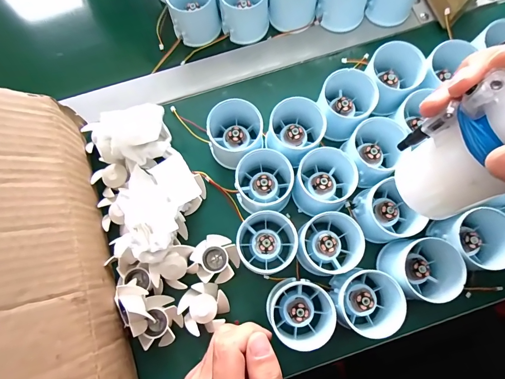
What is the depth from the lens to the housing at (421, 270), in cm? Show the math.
Edge pixels: (376, 269), (467, 269)
True size parallel to the image plane ≈ 7.9 cm
Size in the image = 467 - 376 = 91 px
Focal length ≈ 320 px
Distance = focal length × true size / size in the image = 320 × 7.9 / 91 = 27.8 cm
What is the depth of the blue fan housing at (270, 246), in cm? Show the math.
Edge pixels: (266, 210), (266, 275)
True size parallel to the image plane ≈ 5.9 cm
Size in the image = 275 - 210 = 65 px
Distance = focal length × true size / size in the image = 320 × 5.9 / 65 = 29.0 cm
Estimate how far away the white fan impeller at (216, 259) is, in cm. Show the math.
Edge pixels: (189, 258), (240, 258)
True size parallel to the image plane ≈ 4.7 cm
Size in the image = 240 - 189 = 51 px
Distance = focal length × true size / size in the image = 320 × 4.7 / 51 = 29.5 cm
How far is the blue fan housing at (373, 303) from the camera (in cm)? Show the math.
Edge pixels: (330, 295), (405, 296)
True size parallel to the image plane ≈ 6.5 cm
Size in the image = √((405 - 330)² + (296 - 295)²) = 75 px
Distance = focal length × true size / size in the image = 320 × 6.5 / 75 = 27.7 cm
